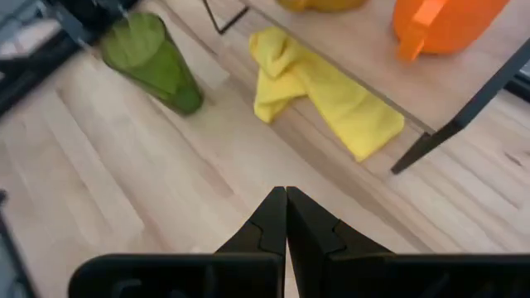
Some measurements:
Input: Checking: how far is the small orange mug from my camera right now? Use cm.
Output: 21.9 cm
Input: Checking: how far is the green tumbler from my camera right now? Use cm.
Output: 33.3 cm
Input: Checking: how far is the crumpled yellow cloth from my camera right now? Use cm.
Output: 43.2 cm
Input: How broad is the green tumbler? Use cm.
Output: 7.5 cm
